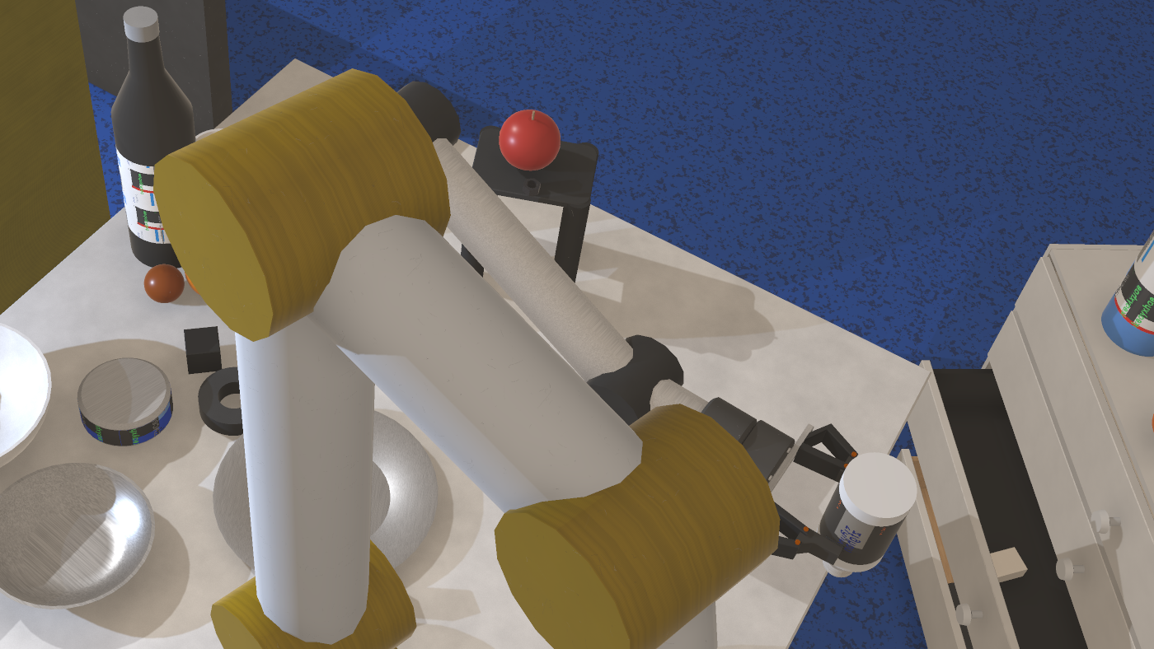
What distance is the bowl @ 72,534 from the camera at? 1.33 meters
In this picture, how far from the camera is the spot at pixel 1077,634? 1.89 meters
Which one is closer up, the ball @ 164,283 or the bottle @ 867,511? The bottle
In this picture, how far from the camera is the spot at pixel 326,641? 1.12 meters
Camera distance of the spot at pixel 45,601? 1.27 meters
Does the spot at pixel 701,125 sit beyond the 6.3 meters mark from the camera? No
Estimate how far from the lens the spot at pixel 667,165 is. 2.68 meters
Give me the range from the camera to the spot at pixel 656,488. 0.80 meters
